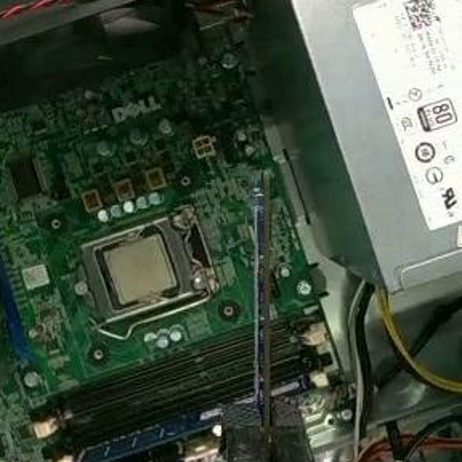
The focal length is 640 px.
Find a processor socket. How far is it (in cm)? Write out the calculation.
Position in the image: (148, 270)
Opposite edges: (88, 286), (206, 250)
Size in the image = sqrt((206 - 88)**2 + (286 - 250)**2) = 123 px
Real size ~ 6.7 cm
Distance from the camera = focal length * real size / size in the image = 640 * 6.7 / 123 = 34.9 cm
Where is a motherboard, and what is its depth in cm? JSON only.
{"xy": [47, 255], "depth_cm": 34.9}
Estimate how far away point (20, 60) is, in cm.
24.0
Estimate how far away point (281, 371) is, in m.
0.332
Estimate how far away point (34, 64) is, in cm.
25.2
